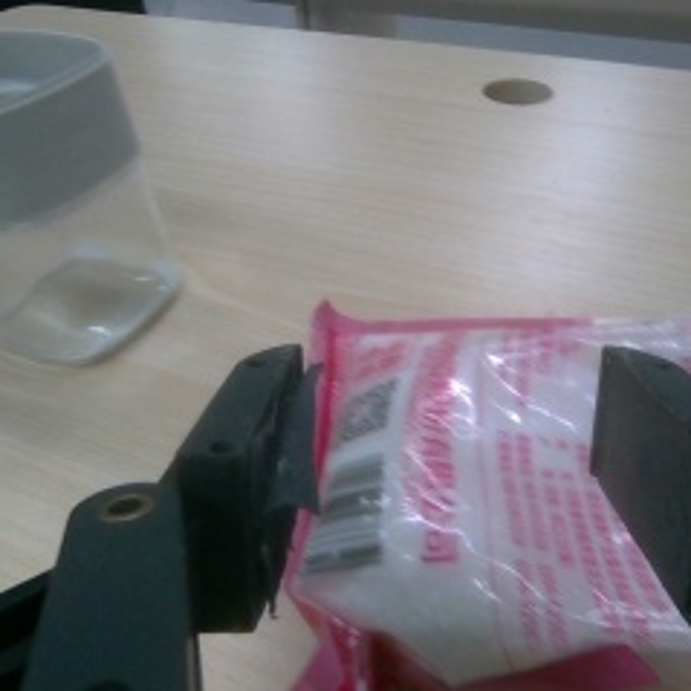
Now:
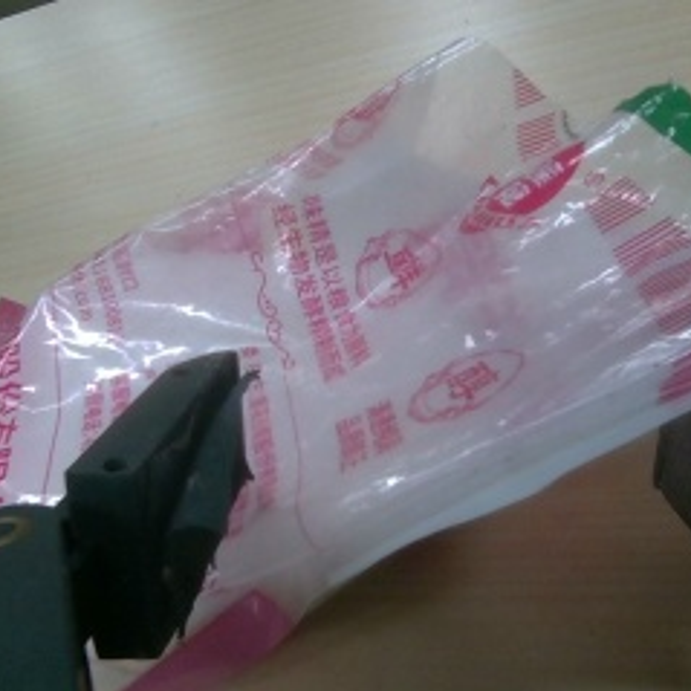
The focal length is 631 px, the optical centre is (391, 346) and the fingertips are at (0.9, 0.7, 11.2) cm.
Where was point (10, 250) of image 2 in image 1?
[287, 245]
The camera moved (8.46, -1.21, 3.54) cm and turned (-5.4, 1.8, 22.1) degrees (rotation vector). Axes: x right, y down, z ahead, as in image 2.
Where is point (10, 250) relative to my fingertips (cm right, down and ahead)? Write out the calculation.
In image 1: (287, 245)
Lens distortion: small
With the camera's turn undone = (287, 245) rotated by (5.4, -1.8, -22.1) degrees = (222, 235)
Shift in x = 222 − 10 = 212 px
Pixels from centre = 222 − 391 = -169 px
Depth = (focal length × move right − pixels from centre × move ahead) / shift = (631 × 8.46 − (-169) × 3.54) / 212 = (5338.26 − (-598.26)) / 212 = 5936.52 / 212 = 28.0 cm
Right of the camera ≈ -17.1 cm
Down from the camera ≈ -4.3 cm
Offset = (right, down, depth) − fingertips = (-17.1, -4.3, 28.0) − (0.9, 0.7, 11.2) = (-18.0, -5.0, 16.8) cm
Between the fingers? no
